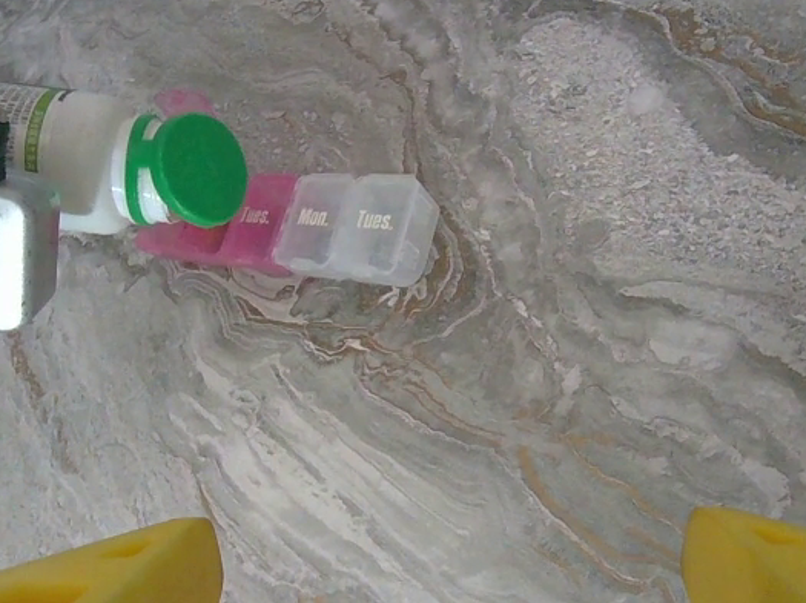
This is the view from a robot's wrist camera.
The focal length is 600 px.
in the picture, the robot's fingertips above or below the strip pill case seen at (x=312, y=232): below
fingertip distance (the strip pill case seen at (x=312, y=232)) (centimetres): 16.0
